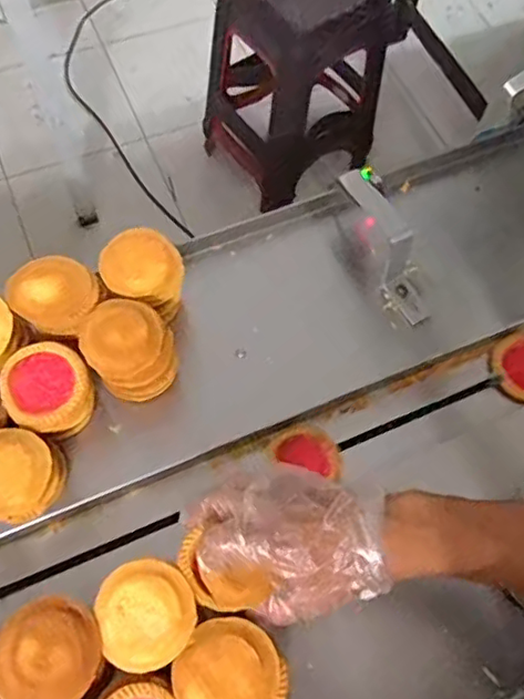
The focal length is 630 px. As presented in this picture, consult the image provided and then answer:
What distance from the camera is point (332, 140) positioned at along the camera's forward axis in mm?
1679

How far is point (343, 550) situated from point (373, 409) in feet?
0.77

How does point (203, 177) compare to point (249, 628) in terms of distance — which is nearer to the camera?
point (249, 628)

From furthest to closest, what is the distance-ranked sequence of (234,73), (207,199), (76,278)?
(207,199)
(234,73)
(76,278)

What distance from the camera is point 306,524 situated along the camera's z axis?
0.42 meters

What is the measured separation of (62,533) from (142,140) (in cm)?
137.8

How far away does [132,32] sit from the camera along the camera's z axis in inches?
75.53

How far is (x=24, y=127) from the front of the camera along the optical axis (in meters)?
1.80

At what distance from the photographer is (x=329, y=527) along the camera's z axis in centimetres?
41.9

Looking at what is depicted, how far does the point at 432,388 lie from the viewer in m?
0.64

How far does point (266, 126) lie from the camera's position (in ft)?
4.85

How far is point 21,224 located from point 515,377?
1.33 meters

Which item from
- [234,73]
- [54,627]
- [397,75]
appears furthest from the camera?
[397,75]

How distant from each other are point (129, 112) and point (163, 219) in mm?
358

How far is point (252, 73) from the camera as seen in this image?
1486 mm

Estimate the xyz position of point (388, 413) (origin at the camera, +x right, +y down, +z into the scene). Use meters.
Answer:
(0.126, 0.064, 0.626)

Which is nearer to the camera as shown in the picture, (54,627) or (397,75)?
(54,627)

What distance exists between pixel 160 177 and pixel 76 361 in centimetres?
125.0

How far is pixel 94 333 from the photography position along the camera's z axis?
532 mm

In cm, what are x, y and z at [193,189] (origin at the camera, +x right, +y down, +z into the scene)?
(-18.3, -42.4, 168.3)

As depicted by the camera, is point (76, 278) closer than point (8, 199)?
Yes

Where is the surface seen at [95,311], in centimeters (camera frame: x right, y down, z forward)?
(-14.3, -3.2, 54.0)

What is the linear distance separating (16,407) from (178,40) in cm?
171.3
